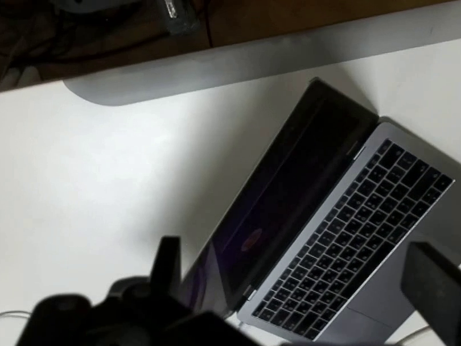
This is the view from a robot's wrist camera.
**how long is the laptop keyboard at [398, 186] actually, not in the image**
approximately 27.9 centimetres

**How far back from the lens is the laptop keyboard at [398, 186]?**
approximately 48.7 centimetres

